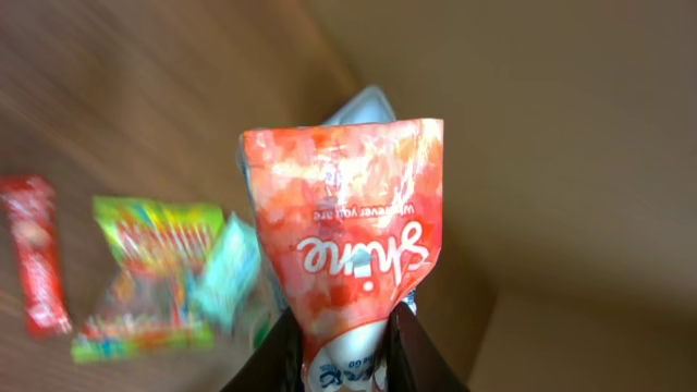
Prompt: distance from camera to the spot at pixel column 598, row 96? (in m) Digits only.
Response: 0.443

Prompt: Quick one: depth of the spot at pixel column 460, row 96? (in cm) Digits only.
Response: 56.0

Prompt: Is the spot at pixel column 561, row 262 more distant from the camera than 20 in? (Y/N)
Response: Y

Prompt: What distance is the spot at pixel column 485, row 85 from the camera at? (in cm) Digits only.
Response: 51.8

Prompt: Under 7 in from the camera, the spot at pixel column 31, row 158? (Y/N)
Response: N

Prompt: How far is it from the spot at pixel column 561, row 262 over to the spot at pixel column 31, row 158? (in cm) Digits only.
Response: 93.9

